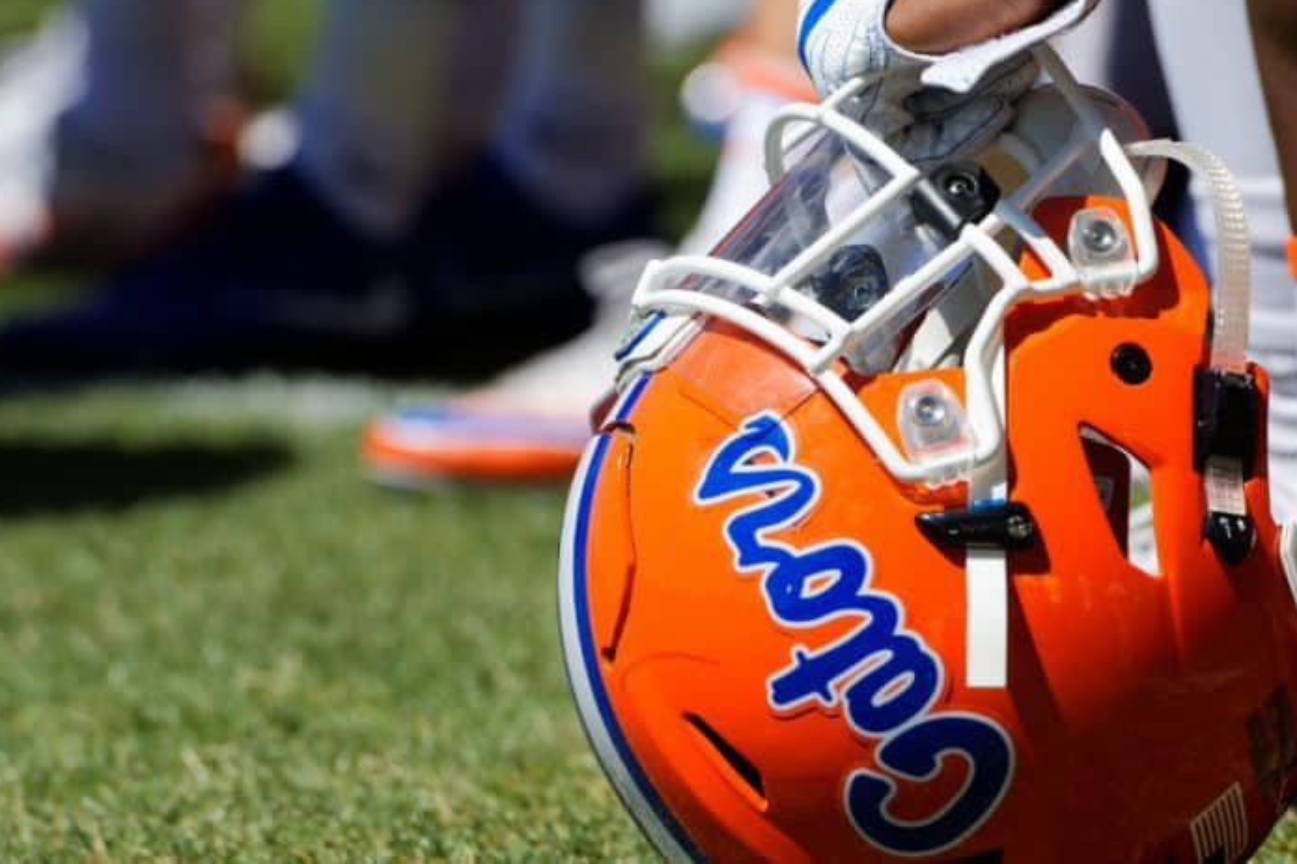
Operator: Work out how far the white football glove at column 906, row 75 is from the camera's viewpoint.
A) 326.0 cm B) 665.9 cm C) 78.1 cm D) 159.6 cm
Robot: D) 159.6 cm
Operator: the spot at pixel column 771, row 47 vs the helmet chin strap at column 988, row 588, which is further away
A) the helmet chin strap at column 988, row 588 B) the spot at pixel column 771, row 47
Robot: B) the spot at pixel column 771, row 47
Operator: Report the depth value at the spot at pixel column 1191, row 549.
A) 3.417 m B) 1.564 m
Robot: B) 1.564 m
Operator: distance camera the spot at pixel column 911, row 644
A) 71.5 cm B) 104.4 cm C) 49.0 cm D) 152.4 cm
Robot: D) 152.4 cm
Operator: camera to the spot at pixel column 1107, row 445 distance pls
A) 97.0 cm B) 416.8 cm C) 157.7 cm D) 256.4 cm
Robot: C) 157.7 cm
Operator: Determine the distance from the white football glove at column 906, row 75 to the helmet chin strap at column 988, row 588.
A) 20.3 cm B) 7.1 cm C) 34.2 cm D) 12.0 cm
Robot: A) 20.3 cm
